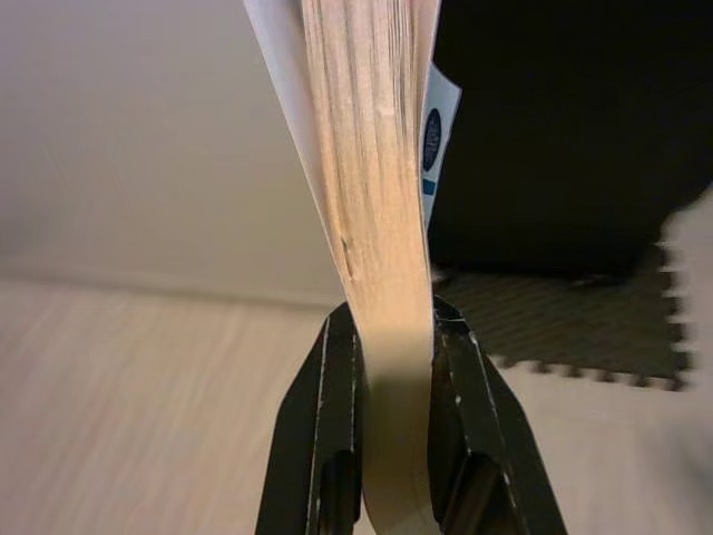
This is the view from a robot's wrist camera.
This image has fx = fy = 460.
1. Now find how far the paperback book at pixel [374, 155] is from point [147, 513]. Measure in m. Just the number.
1.031
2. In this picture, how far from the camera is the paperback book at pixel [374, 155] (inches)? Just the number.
3.2
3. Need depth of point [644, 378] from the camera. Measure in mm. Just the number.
868
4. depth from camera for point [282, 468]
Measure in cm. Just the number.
6.2
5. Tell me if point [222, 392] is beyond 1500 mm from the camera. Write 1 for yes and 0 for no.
0
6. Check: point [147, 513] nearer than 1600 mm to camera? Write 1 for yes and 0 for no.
1
